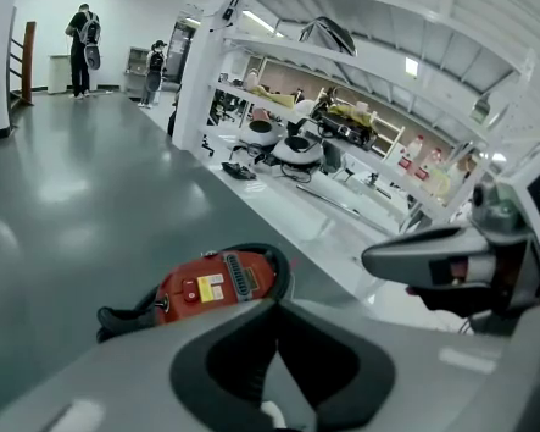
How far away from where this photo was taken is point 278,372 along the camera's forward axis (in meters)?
0.61

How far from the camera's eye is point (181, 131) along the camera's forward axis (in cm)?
157.3

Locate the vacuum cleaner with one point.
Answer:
(211, 286)

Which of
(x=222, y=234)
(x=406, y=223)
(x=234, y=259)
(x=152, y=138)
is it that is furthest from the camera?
(x=152, y=138)

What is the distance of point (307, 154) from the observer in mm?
1157

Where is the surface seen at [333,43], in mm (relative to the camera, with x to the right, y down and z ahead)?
(391, -1061, 832)

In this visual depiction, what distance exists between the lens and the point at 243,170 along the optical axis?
192.3 cm

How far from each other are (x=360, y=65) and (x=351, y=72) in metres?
0.33

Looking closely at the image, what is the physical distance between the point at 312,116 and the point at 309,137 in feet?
0.76

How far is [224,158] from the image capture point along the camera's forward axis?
2556mm

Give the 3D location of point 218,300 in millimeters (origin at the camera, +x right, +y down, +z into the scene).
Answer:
(-109, 182, 369)

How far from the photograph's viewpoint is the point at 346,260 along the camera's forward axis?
4.953 ft

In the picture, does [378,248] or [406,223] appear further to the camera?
[406,223]

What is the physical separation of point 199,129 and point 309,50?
3.936 feet

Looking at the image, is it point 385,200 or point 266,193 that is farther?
point 266,193

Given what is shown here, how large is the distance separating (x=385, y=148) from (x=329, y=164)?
2.68 m

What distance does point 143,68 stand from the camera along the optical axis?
2908 millimetres

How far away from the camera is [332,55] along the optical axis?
74.9 centimetres
